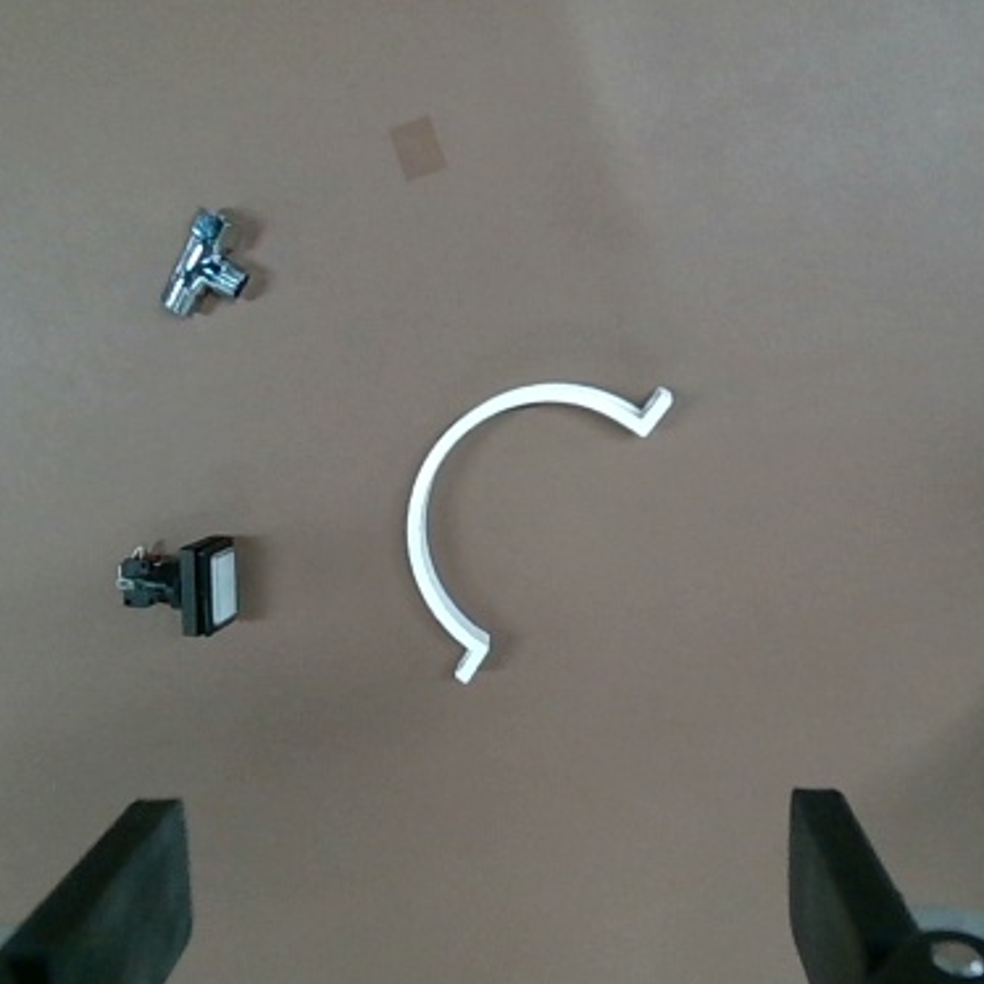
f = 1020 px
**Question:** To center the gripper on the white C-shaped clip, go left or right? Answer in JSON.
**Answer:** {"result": "right"}

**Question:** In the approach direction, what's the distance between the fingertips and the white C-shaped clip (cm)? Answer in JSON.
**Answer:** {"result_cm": 39.9}

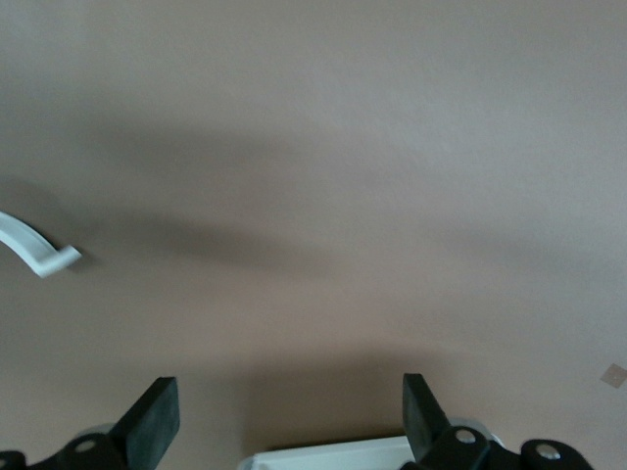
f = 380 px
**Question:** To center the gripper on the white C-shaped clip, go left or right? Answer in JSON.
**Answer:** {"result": "left"}

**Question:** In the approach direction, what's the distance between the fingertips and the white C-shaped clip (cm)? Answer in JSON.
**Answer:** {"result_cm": 14.6}

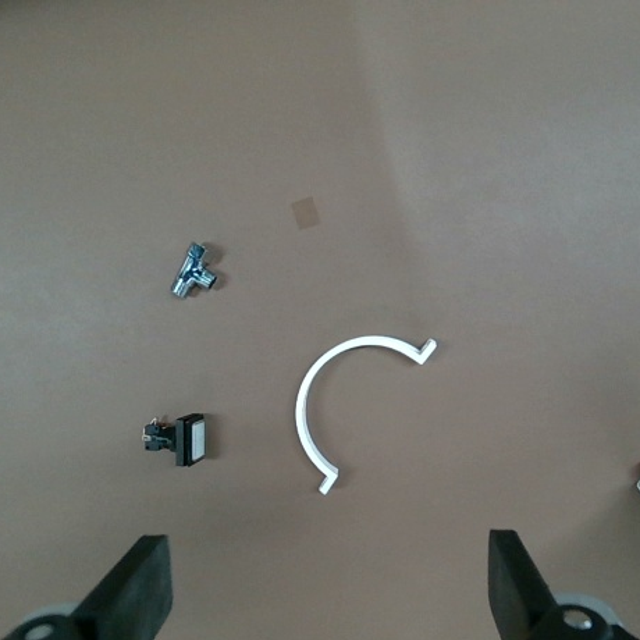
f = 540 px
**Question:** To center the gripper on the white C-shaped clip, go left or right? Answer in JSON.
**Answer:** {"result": "right"}

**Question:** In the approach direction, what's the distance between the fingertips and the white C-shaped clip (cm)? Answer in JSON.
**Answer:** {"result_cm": 40.9}

